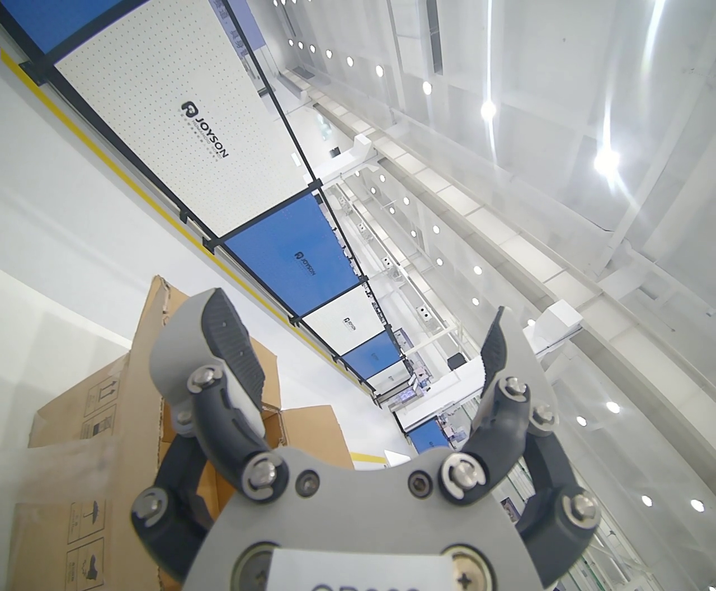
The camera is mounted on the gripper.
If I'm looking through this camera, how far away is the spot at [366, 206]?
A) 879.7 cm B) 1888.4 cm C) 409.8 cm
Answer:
A
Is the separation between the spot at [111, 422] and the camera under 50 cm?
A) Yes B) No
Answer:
A
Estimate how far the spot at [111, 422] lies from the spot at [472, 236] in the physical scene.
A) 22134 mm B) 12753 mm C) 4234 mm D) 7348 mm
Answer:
D
